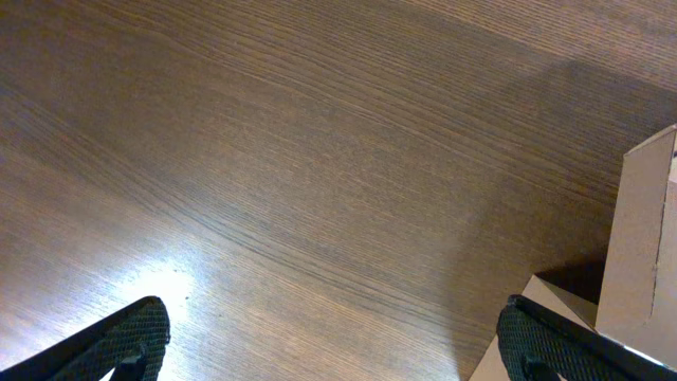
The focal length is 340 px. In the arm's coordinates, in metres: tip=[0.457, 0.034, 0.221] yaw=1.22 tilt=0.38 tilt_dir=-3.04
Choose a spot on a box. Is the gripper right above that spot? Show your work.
Box: at (638, 297)
Spot straight below the gripper: (380, 200)
Offset right in the picture ≈ 0.148 m
Offset up in the picture ≈ -0.032 m
Picture right, in the arm's axes = (cos(yaw), sin(yaw)) = (cos(1.22), sin(1.22)) = (0.344, 0.939)
Picture up, in the arm's axes = (-sin(yaw), cos(yaw)) = (-0.939, 0.344)
Move = offset right × picture right + offset up × picture up = 0.148 × (0.344, 0.939) + (-0.032) × (-0.939, 0.344) = (0.081, 0.128) m
New position = tip + move = (0.457, 0.034) + (0.081, 0.128) = (0.538, 0.162) m
Distance to move = √(0.081² + 0.128²) = 0.151 m
Lined up (within 0.02 m)? 0.151 ≥ 0.02, so no
